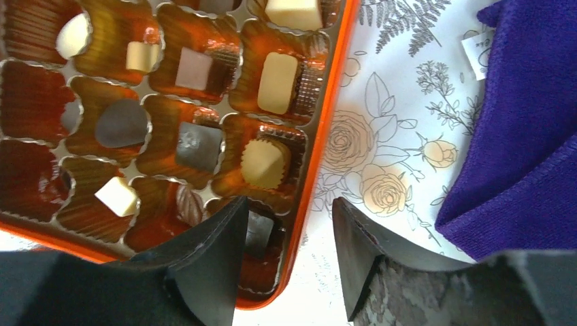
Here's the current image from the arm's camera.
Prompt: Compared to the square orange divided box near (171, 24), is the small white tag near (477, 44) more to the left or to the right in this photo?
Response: right

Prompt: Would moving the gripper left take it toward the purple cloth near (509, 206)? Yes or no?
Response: no

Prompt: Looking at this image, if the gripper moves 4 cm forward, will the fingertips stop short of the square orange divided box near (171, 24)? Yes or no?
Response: yes

